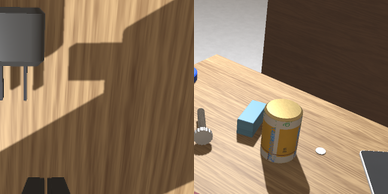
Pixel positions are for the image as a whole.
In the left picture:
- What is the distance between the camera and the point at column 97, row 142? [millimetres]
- About 184 millimetres.
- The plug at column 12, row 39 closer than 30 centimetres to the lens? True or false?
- true
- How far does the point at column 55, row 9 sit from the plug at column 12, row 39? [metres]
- Best guess: 0.031 metres.
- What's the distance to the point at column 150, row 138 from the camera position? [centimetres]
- About 18.9 centimetres.
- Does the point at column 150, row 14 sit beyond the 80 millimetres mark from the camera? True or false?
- true
